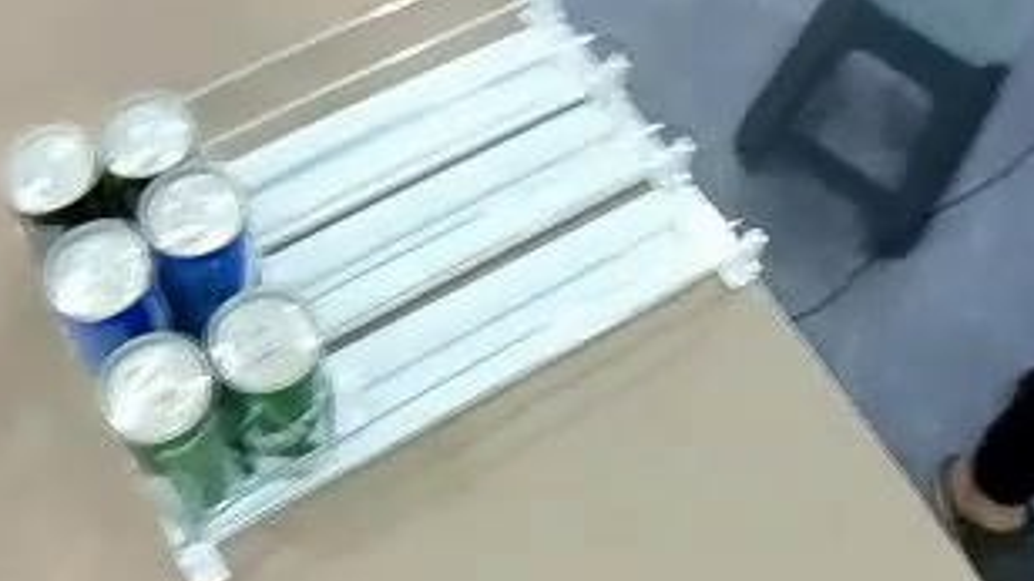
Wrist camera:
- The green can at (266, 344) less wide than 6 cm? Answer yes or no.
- Yes.
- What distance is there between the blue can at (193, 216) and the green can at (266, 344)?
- It comes to 7.7 cm.
